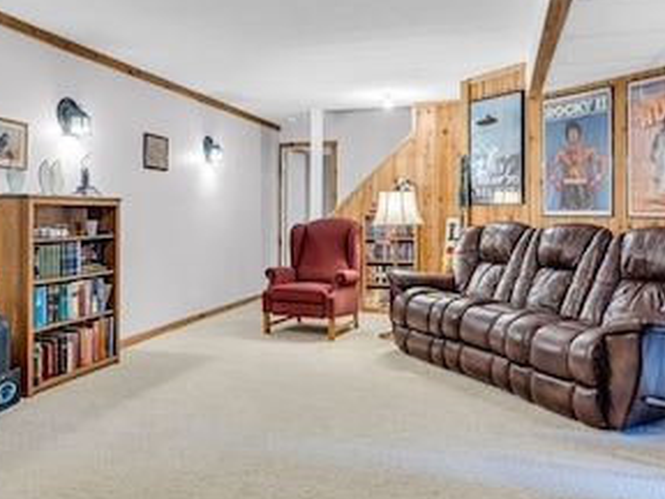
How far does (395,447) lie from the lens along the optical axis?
3.15 m

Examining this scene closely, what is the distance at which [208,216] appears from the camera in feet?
22.5

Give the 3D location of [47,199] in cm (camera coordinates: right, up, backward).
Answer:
(-182, 32, -389)

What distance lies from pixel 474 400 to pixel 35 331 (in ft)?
9.11

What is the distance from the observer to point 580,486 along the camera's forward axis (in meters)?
2.76

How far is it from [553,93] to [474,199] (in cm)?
130

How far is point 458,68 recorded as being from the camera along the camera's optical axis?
546cm

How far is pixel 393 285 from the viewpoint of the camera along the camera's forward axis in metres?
5.31

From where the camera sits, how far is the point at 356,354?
5153mm

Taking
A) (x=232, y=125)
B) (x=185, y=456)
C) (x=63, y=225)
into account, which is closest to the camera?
(x=185, y=456)

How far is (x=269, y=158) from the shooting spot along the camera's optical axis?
8.46 m

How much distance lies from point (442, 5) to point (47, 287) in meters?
3.10

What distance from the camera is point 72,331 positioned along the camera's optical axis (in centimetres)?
432

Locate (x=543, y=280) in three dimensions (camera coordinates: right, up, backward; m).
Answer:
(1.50, -0.21, -4.62)

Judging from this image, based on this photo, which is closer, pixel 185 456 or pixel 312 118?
pixel 185 456

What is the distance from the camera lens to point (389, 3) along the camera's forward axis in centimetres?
371

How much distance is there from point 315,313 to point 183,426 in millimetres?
2442

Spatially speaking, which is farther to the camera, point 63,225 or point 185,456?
point 63,225

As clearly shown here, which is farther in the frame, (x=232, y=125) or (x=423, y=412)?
(x=232, y=125)

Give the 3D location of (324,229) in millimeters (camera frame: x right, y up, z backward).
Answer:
(-97, 217, -6350)

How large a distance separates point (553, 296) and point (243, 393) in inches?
87.1

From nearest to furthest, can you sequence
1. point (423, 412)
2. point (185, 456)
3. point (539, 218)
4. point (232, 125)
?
point (185, 456) → point (423, 412) → point (539, 218) → point (232, 125)

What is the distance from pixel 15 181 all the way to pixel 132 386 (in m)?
1.53
